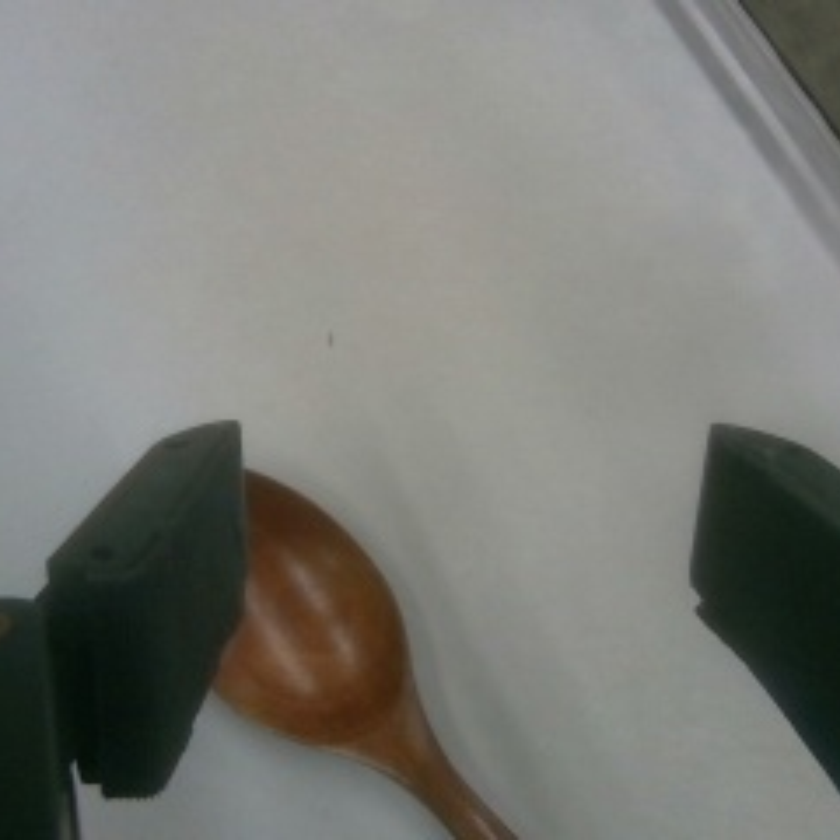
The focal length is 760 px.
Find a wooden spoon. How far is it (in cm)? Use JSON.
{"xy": [316, 670], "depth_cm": 14.9}
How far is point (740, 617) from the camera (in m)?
0.089
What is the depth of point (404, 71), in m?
0.218
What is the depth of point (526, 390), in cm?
19.0
